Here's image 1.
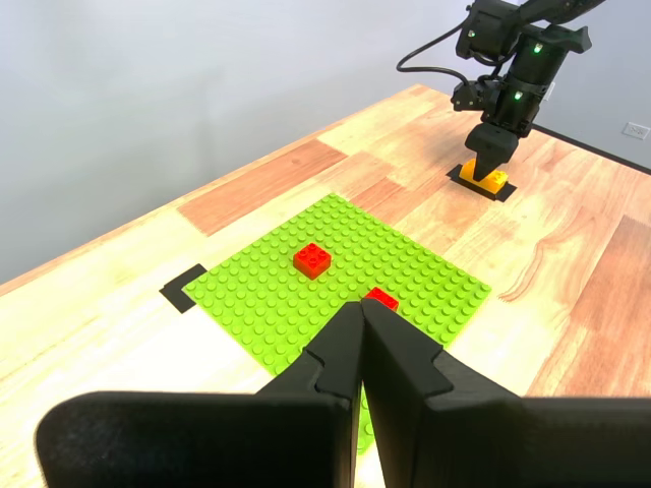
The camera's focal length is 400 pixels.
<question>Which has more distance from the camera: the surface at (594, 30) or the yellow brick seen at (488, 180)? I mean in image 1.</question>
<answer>The surface at (594, 30)</answer>
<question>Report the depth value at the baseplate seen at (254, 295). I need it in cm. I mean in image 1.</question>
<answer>Approximately 44.4 centimetres</answer>
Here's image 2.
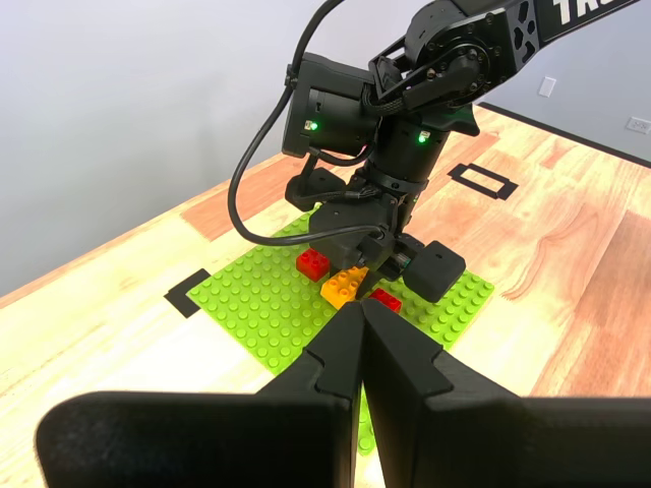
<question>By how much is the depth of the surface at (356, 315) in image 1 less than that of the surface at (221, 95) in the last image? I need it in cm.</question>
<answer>106.4 centimetres</answer>
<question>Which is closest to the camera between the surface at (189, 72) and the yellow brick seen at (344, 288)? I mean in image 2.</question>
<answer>The yellow brick seen at (344, 288)</answer>
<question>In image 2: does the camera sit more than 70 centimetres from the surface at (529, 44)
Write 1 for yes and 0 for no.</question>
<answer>0</answer>
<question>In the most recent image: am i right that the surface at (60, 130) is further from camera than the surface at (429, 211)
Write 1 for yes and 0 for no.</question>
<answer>1</answer>
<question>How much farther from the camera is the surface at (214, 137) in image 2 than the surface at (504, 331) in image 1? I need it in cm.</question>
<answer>78.3 centimetres</answer>
